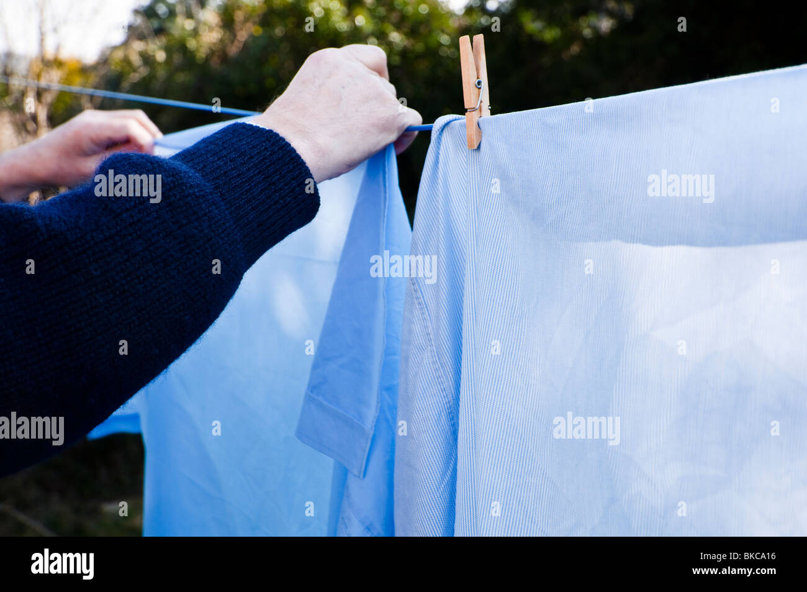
Q1. Longest visible extent of the wooden clothespin? Round it. Spell it out.
A1. Seven centimetres.

Q2. Estimate the distance between the camera and the wooden clothespin. Round it. Spell it out.
A2. Fifty-seven centimetres.

